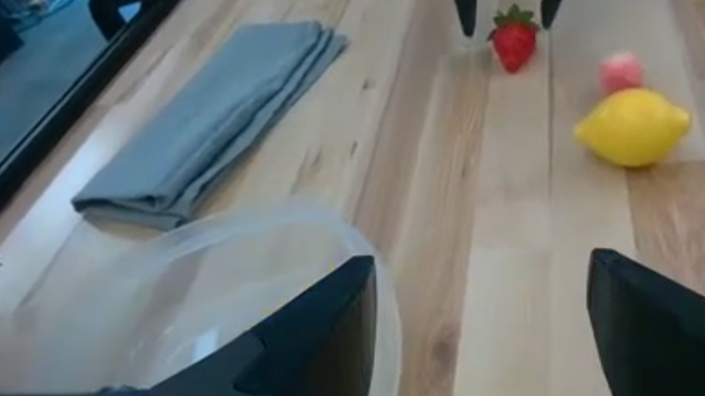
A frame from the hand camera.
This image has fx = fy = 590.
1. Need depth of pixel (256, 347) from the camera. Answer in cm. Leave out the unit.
7.2
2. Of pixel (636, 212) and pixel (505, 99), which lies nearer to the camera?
pixel (636, 212)
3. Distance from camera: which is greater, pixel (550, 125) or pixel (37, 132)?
pixel (37, 132)
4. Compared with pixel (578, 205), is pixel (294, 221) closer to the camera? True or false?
False
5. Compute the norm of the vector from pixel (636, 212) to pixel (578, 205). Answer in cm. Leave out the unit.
3.2
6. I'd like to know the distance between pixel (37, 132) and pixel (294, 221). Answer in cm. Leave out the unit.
31.5
